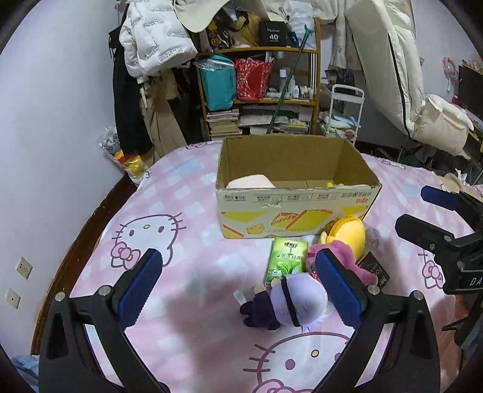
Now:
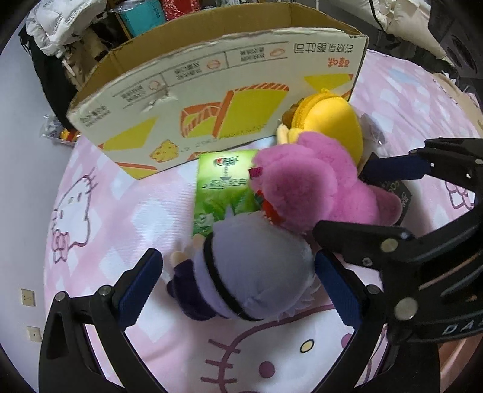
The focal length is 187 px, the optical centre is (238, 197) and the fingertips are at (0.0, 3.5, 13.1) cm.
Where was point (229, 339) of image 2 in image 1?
[269, 345]
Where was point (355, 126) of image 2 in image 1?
[362, 237]
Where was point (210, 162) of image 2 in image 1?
[282, 243]
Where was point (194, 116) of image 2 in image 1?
[283, 217]
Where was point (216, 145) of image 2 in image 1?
[284, 233]
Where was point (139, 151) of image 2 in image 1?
[242, 224]
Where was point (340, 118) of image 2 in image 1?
[355, 232]
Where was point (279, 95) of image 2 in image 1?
[326, 215]
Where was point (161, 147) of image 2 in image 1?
[255, 226]
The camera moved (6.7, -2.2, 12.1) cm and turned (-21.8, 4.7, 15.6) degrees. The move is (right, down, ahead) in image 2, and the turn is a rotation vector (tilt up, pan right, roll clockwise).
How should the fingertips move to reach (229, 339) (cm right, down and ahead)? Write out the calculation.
In image 1: (269, 345)
Lens distortion: too large to triangulate
Estimated depth ≈ 11.6 cm
Right of the camera ≈ -0.7 cm
Down from the camera ≈ 11.3 cm
Offset = (right, down, depth) − fingertips = (-0.7, 11.3, 11.6) − (0.0, 3.5, 13.1) = (-0.7, 7.8, -1.5) cm
Would closing now pinch that exact spot? no
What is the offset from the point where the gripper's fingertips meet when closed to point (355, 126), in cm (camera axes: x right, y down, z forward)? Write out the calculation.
In image 1: (362, 237)
Lens distortion: too large to triangulate
Estimated depth ≈ 13.0 cm
Right of the camera ≈ 10.1 cm
Down from the camera ≈ -6.1 cm
Offset = (right, down, depth) − fingertips = (10.1, -6.1, 13.0) − (0.0, 3.5, 13.1) = (10.1, -9.6, -0.1) cm
Would closing now pinch that exact spot? no
